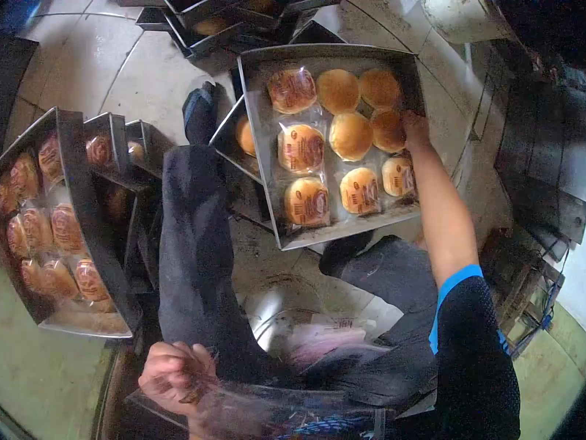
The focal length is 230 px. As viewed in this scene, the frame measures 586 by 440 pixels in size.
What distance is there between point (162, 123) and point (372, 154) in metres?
0.561

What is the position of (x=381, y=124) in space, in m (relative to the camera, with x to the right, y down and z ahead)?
(0.210, -0.225, 0.471)

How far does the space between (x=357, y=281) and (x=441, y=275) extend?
1.023 feet

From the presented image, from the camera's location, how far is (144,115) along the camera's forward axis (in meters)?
0.478

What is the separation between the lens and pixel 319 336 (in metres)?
0.353

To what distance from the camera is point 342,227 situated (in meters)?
0.527

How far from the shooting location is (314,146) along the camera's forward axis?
0.439m

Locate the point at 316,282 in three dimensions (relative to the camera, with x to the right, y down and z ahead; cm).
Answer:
(8.5, 21.8, 77.3)

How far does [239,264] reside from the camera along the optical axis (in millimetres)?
675

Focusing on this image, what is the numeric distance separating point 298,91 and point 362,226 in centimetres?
33.6

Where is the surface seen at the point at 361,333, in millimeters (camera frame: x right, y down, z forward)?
(130, 210, 370)

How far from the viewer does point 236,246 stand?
66.7 cm

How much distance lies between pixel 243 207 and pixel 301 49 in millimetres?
443

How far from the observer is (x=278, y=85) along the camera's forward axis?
0.382m

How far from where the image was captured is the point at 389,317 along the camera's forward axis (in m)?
0.932

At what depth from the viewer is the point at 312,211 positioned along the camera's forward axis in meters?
0.483
